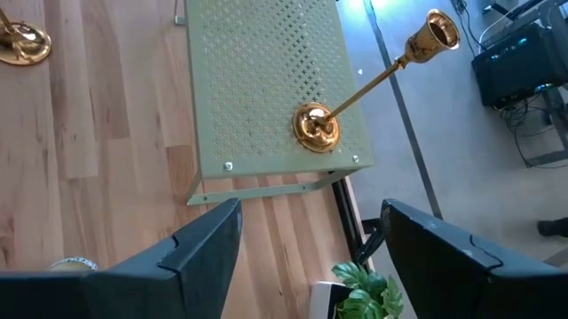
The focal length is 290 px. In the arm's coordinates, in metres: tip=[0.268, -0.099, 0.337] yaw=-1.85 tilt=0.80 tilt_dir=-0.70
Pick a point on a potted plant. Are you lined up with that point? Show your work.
Potted plant: pixel (364, 292)
Spot straight below the gripper: (202, 249)
Offset right in the picture ≈ 0.192 m
Offset up in the picture ≈ -0.054 m
Picture right, in the arm's axes = (cos(yaw), sin(yaw)) = (cos(-1.85), sin(-1.85)) = (-0.276, -0.961)
Picture up, in the arm's axes = (-sin(yaw), cos(yaw)) = (0.961, -0.276)
Move = offset right · picture right + offset up · picture up = 0.192 · (-0.276, -0.961) + (-0.054) · (0.961, -0.276) = (-0.105, -0.170) m
Target = tip + move = (0.268, -0.099) + (-0.105, -0.170) = (0.163, -0.269) m
Distance to move = √((-0.105)² + (-0.170)²) = 0.200 m
Lined up (within 0.02 m)? 0.200 ≥ 0.02, so no
